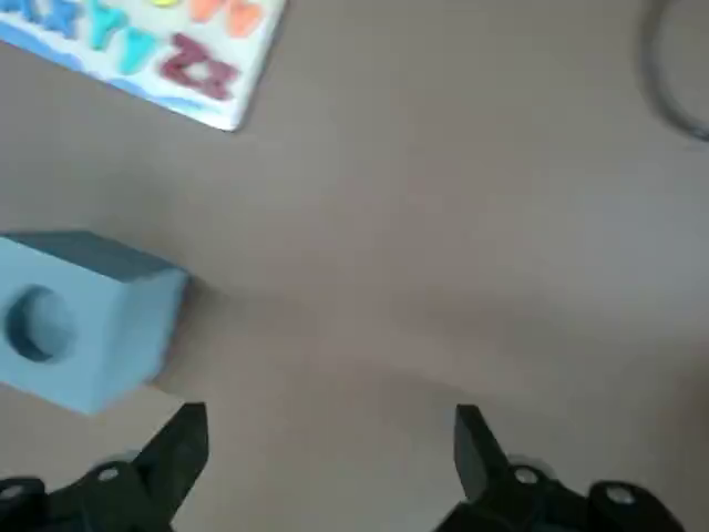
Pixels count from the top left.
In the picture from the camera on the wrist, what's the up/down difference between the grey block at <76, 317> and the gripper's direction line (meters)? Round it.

up: 0.01 metres

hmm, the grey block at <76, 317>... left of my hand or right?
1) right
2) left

2

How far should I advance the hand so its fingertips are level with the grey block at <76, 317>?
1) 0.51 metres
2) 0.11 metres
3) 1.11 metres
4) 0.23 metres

2

